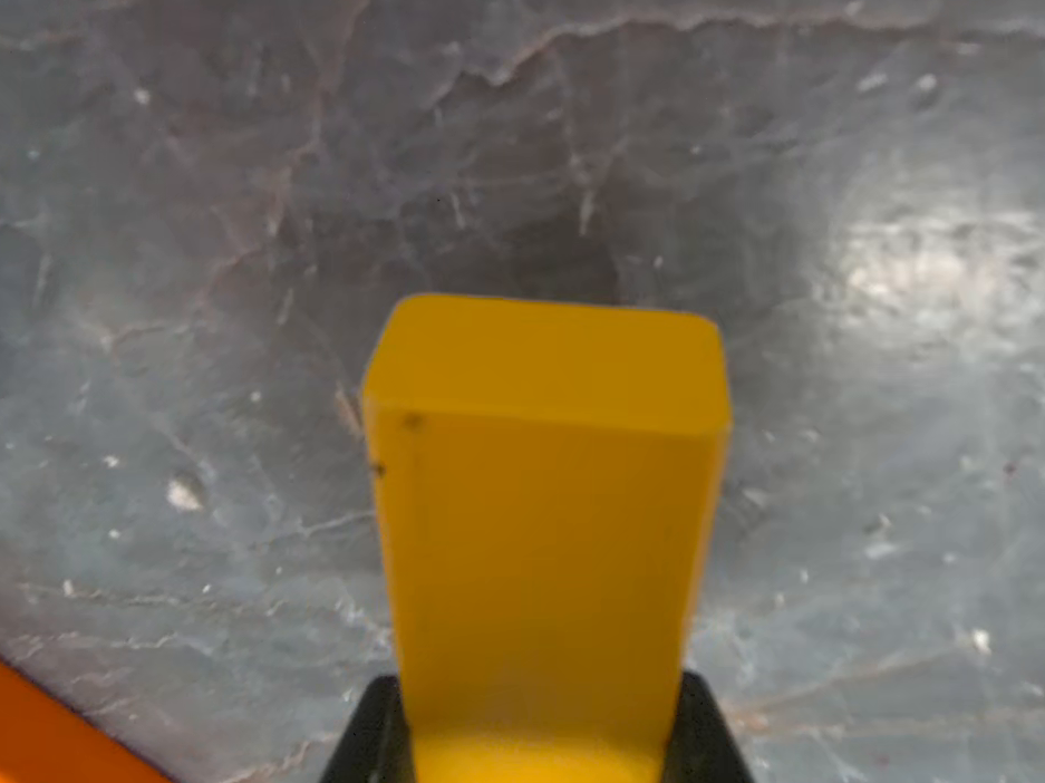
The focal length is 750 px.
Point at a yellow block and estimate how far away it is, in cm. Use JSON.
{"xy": [547, 711], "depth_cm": 8.0}
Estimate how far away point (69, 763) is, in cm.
13.3
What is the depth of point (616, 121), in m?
0.071
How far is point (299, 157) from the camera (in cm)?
7.6
